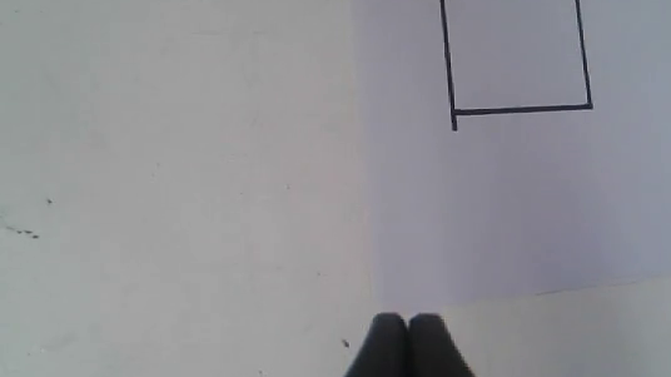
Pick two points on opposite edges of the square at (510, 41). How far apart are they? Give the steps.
Physical span ≈ 8.0 cm
Endpoints: (444, 49), (583, 34)
Span in the image = √((583 − 444)² + (49 − 34)²) = 140 px
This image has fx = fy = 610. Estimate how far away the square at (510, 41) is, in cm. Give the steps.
Depth = focal length × physical span ÷ span in the image = 610 × 8.0 ÷ 140 = 34.9 cm
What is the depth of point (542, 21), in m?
0.338
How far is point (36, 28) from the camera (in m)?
0.284
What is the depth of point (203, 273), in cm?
28.1
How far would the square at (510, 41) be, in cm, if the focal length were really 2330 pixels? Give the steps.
Depth = focal length × physical span ÷ span in the image = 2330 × 8.0 ÷ 140 = 133.1 cm
